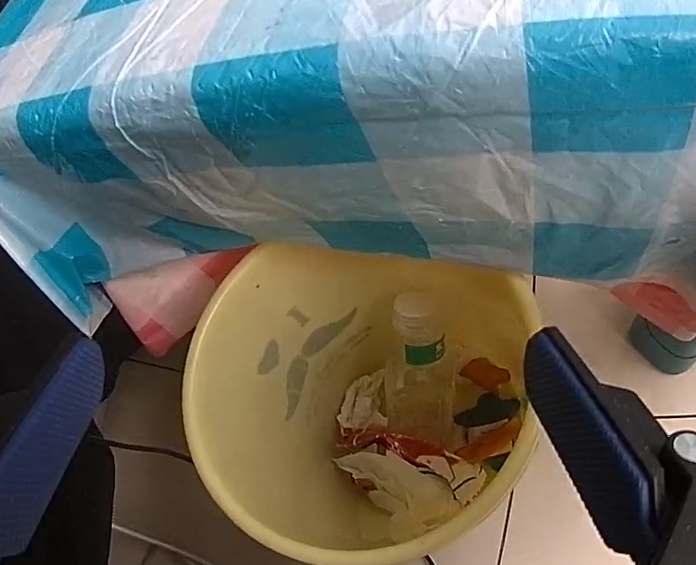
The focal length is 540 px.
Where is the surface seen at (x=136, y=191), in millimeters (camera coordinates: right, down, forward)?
(-99, -41, 237)

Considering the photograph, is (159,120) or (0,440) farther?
(159,120)

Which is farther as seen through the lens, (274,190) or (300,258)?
(300,258)

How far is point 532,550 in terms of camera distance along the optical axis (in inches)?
17.06

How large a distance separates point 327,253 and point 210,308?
87 mm

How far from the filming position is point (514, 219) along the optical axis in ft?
0.727

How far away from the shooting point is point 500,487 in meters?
0.243

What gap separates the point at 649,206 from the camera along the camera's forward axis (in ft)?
0.633

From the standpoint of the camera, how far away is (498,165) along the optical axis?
0.181 meters

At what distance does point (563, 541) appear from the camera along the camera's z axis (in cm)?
42.7

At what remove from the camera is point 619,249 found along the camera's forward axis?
0.237 metres

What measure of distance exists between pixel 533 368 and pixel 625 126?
0.289 ft

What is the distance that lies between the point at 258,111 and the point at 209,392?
8.51 inches

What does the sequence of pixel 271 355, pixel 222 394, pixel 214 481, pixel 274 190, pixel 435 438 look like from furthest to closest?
pixel 435 438 > pixel 271 355 > pixel 222 394 > pixel 214 481 > pixel 274 190

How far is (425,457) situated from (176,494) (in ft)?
0.987

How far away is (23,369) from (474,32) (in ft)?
0.976

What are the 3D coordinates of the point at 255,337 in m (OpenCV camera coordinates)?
(-0.065, 0.040, 0.377)

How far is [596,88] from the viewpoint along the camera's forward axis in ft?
0.441

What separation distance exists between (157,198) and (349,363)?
30.1cm

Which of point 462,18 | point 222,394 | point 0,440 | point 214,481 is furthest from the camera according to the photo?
point 222,394

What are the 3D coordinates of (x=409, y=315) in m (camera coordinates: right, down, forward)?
(0.046, 0.025, 0.397)

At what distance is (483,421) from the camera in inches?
18.06

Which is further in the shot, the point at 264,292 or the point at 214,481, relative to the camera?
the point at 264,292
